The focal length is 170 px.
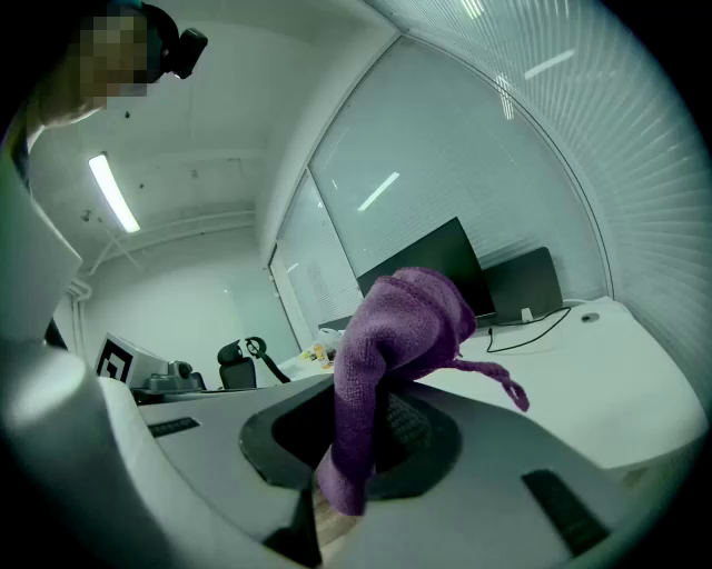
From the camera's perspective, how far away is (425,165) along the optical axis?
635 millimetres

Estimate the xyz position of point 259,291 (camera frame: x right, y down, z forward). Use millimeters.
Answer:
(-1794, 48, 2872)

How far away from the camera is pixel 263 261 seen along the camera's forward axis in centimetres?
302.1

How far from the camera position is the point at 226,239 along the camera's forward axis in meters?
2.788

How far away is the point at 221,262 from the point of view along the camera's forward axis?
8.710 ft

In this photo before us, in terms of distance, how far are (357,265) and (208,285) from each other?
2960 millimetres

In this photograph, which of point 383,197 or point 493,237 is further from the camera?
point 383,197

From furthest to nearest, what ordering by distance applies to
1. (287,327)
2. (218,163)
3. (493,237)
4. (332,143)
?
(287,327) → (218,163) → (332,143) → (493,237)

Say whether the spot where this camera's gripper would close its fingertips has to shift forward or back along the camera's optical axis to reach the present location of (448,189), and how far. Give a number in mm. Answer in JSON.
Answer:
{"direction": "forward", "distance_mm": 495}

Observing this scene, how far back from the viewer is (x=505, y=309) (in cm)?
52.9

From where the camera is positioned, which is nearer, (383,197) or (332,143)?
(383,197)

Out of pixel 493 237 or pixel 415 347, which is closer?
pixel 415 347

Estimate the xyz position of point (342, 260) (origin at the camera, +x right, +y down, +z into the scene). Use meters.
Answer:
(-0.111, -0.219, 1.276)

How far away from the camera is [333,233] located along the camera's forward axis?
127.5 centimetres

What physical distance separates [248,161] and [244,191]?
67.3cm

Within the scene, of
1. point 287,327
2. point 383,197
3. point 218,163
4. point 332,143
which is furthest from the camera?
point 287,327

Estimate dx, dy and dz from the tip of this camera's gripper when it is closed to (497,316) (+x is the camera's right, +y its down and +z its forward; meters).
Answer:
(0.573, 0.055, 0.448)

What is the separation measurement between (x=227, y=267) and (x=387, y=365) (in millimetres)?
3596

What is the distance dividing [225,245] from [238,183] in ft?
3.992

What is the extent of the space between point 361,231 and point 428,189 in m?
0.499

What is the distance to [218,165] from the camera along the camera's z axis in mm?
1669

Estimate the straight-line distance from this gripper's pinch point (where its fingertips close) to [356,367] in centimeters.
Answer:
3.9

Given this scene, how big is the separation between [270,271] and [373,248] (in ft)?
8.788

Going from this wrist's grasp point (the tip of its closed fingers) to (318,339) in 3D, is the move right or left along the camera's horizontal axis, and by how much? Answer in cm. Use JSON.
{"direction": "left", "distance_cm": 29.6}

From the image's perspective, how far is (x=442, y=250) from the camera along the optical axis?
0.552 m

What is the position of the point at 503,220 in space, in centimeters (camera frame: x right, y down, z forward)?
(54.7, -25.6, 48.3)

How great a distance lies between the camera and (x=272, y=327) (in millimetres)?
2805
